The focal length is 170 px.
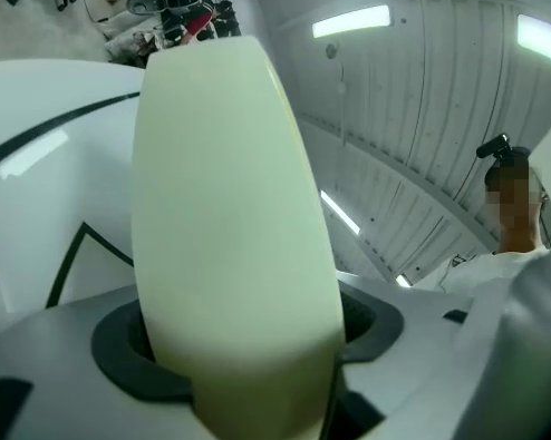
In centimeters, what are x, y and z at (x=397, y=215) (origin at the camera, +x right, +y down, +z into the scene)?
(190.5, -1.6, 242.1)

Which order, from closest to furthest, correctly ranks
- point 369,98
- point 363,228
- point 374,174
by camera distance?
point 369,98
point 374,174
point 363,228

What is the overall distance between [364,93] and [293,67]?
187.2 centimetres

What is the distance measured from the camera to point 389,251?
115.69 inches

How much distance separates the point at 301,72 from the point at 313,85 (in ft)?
1.44

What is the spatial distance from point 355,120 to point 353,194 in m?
1.48

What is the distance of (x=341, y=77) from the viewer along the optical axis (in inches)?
65.42

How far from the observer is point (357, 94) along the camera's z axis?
1.91 m

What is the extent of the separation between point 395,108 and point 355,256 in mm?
3601

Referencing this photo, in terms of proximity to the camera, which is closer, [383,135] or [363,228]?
[383,135]

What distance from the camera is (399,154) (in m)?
1.88

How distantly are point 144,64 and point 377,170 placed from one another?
3.65 metres

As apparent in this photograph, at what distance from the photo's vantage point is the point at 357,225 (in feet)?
9.64

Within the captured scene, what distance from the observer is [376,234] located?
3.13 metres

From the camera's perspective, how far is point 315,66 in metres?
2.20

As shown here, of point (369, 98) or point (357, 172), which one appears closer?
point (369, 98)

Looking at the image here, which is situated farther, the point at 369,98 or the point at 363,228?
the point at 363,228

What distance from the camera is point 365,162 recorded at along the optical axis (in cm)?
256.3

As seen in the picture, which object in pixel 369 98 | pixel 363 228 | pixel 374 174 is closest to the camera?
pixel 369 98

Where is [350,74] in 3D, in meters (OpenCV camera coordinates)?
(1.137, -1.957, 1.765)

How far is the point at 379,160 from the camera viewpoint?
2045 mm

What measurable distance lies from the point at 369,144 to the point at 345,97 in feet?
2.67

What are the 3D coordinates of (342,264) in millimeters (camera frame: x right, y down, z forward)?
(2144, 1437, 5327)
